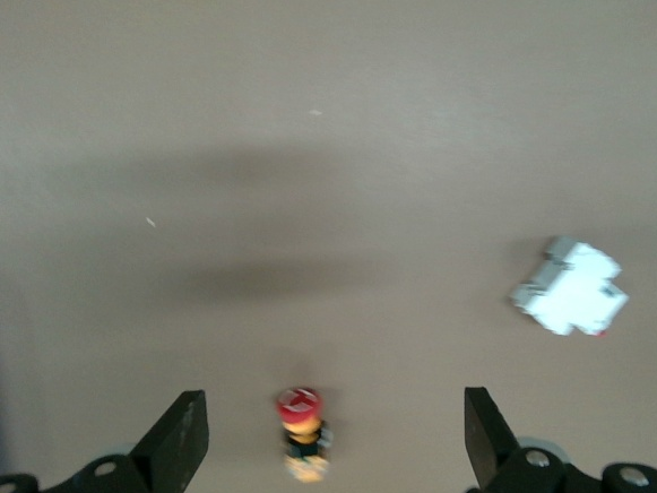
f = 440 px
how wide would u say the white block located at (569,287) is
Answer in a sentence.
Width-wise, the white block located at (569,287) comes in at 7.4 centimetres.
